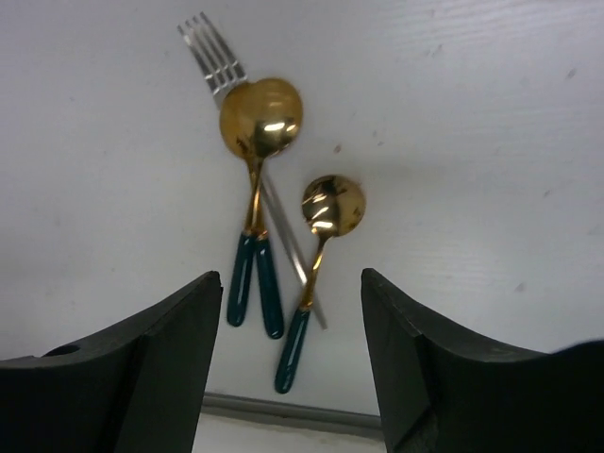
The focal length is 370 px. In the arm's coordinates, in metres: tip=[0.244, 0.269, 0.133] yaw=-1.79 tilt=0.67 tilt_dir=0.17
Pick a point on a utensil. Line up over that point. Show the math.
Utensil: at (334, 202)
Where the gripper would land: (337, 223)
Offset right in the picture ≈ -0.002 m
Offset up in the picture ≈ 0.014 m
Picture right, in the arm's axes = (cos(yaw), sin(yaw)) = (cos(-1.79), sin(-1.79)) = (-0.217, -0.976)
Picture up, in the arm's axes = (-sin(yaw), cos(yaw)) = (0.976, -0.217)
Move = offset right × picture right + offset up × picture up = -0.002 × (-0.217, -0.976) + 0.014 × (0.976, -0.217) = (0.014, -0.001) m
Goal = tip + move = (0.244, 0.269) + (0.014, -0.001) = (0.258, 0.268) m
Length of the move = √(0.014² + (-0.001)²) = 0.014 m
Already lined up (within 0.02 m)? 0.014 < 0.02, so yes
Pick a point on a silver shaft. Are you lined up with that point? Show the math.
Silver shaft: at (269, 193)
Where the gripper would land: (337, 223)
Offset right in the picture ≈ -0.051 m
Offset up in the picture ≈ 0.014 m
Picture right, in the arm's axes = (cos(yaw), sin(yaw)) = (cos(-1.79), sin(-1.79)) = (-0.217, -0.976)
Picture up, in the arm's axes = (-sin(yaw), cos(yaw)) = (0.976, -0.217)
Move = offset right × picture right + offset up × picture up = -0.051 × (-0.217, -0.976) + 0.014 × (0.976, -0.217) = (0.025, 0.047) m
Goal = tip + move = (0.244, 0.269) + (0.025, 0.047) = (0.269, 0.316) m
Length of the move = √(0.025² + 0.047²) = 0.053 m
Lined up (within 0.02 m)? 0.053 ≥ 0.02, so no
